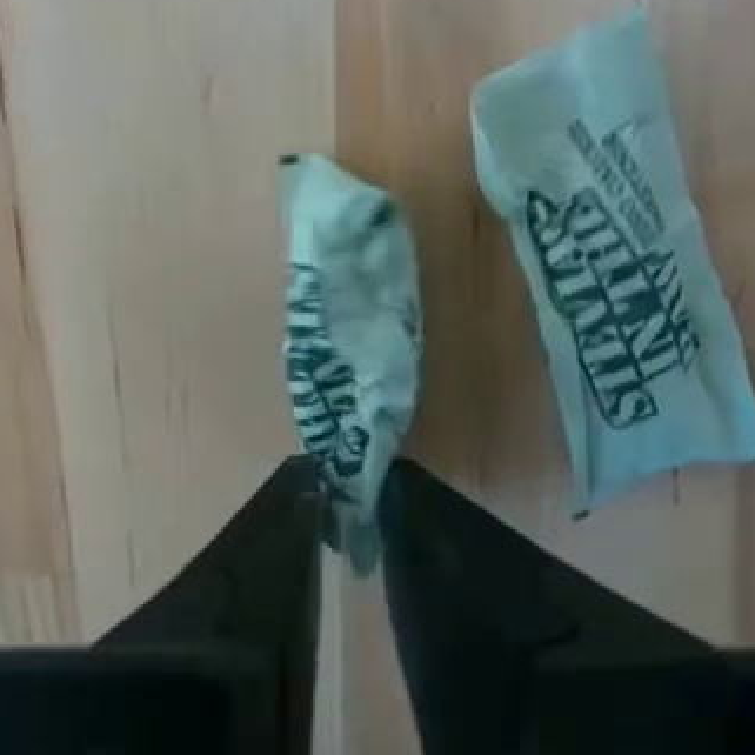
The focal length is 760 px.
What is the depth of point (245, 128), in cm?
10.5
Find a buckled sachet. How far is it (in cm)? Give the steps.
Position in the image: (344, 450)
Endpoints: (285, 365), (421, 361)
Apparent span = sqrt((421 - 285)^2 + (365 - 361)^2) = 136 px
Actual span: about 1.8 cm
Depth = focal length * actual span / apparent span = 760 * 1.8 / 136 = 10.1 cm
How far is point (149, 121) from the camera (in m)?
0.11
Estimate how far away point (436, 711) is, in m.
0.08
